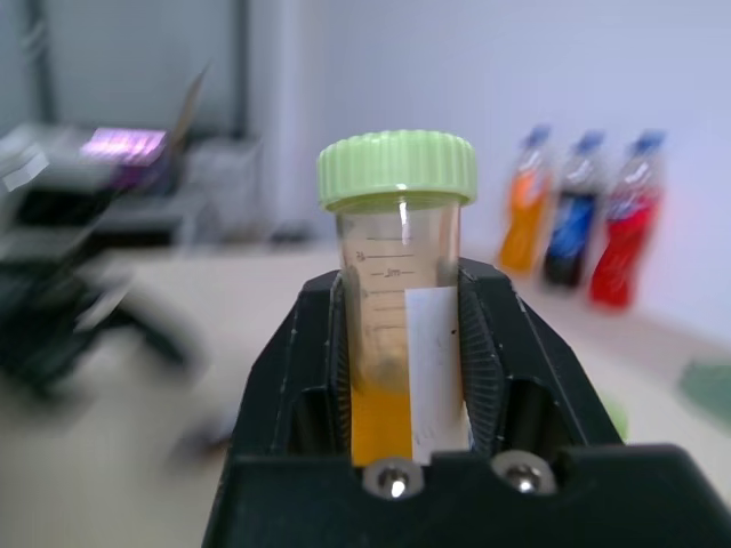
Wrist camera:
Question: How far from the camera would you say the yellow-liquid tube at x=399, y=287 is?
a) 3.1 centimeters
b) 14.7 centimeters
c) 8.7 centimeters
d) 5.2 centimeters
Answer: c

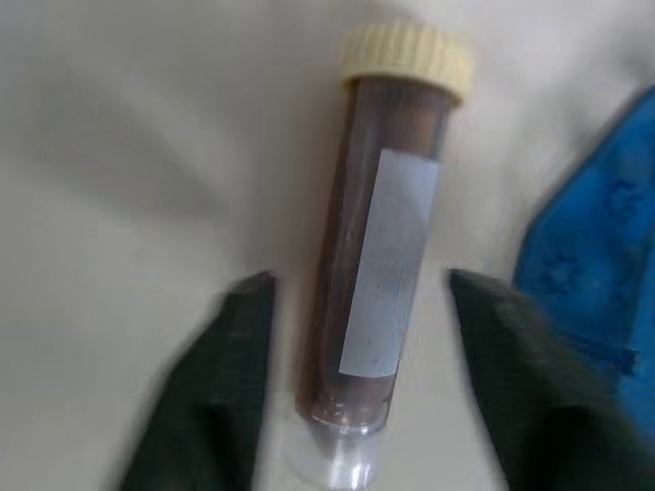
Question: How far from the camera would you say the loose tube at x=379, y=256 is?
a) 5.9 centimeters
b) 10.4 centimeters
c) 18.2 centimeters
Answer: b

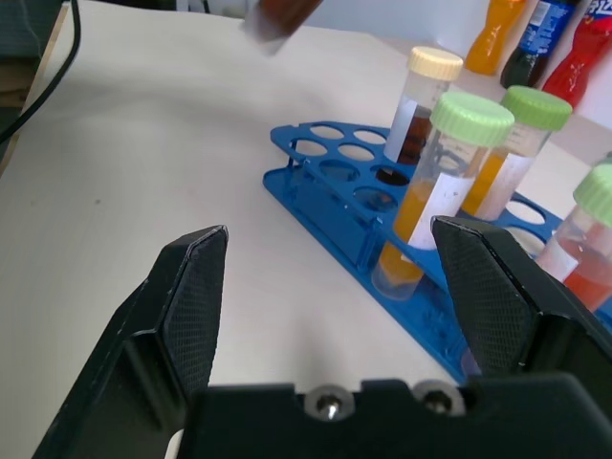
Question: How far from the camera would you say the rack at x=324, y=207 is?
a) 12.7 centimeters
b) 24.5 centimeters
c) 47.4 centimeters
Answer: b

